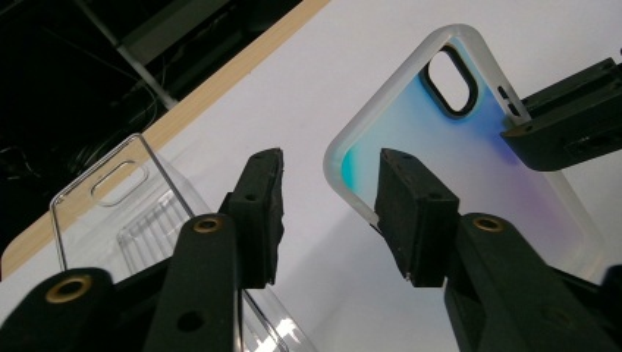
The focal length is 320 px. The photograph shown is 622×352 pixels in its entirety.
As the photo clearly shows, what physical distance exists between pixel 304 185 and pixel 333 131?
0.214ft

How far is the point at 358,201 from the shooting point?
0.387 feet

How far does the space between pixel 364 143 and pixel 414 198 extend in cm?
4.6

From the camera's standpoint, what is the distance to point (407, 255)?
8.0 centimetres

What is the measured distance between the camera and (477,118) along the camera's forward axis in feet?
0.42

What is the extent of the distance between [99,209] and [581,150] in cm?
43.1

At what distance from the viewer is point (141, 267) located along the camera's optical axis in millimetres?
298

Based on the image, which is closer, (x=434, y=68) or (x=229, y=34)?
(x=434, y=68)

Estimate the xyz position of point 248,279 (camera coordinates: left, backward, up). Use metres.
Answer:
(0.016, -0.080, -0.026)

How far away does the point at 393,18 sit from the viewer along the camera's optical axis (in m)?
0.39

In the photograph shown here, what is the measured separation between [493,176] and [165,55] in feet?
6.69

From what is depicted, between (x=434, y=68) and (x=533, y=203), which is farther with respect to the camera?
(x=434, y=68)

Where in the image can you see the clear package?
(123, 213)

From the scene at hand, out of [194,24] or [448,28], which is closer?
[448,28]

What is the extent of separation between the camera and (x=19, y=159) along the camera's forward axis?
4.794 ft

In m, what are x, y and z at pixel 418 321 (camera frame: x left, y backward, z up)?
(-0.068, -0.200, -0.092)

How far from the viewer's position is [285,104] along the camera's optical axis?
0.36 meters

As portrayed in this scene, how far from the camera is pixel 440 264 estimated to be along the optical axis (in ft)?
0.25
